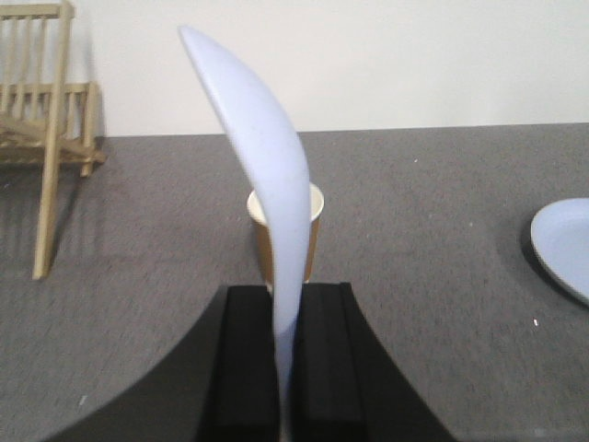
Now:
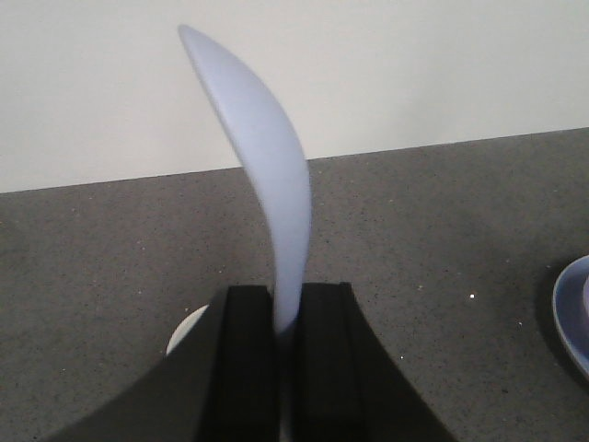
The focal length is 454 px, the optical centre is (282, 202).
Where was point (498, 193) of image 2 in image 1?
[505, 162]
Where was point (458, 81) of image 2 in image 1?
[478, 72]
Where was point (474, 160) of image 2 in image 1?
[490, 139]
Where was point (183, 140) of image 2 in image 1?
hidden
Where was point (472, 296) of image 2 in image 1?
[470, 224]
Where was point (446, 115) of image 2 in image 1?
[468, 101]
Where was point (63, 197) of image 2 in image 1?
[160, 142]
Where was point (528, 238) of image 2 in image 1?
[524, 193]
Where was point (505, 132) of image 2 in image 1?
[520, 120]
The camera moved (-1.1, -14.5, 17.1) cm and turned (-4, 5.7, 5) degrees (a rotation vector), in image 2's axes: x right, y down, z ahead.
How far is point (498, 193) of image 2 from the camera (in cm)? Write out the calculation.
In image 1: (505, 162)
Lens distortion: small
Without the rotation = (505, 162) rotated by (4, -5.7, -5) degrees = (448, 115)
Disparity in y = 115 − 193 = -78 px
Pixels from centre = 115 − 202 = -87 px
Depth = (focal length × move down − pixels from centre × move ahead) / disparity = (454 × (-14.5) − (-87) × 17.1) / (-78) = (-6583 − (-1487.7)) / (-78) = -5095.3 / (-78) = 65.3 cm
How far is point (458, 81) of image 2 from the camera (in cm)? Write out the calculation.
In image 1: (478, 72)
Lens distortion: small
Without the rotation = (478, 72) rotated by (4, -5.7, -5) degrees = (417, 28)
Disparity in y = 28 − 81 = -53 px
Pixels from centre = 28 − 202 = -174 px
Depth = (focal length × move down − pixels from centre × move ahead) / disparity = (454 × (-14.5) − (-174) × 17.1) / (-53) = (-6583 − (-2975.4)) / (-53) = -3607.6 / (-53) = 68.1 cm
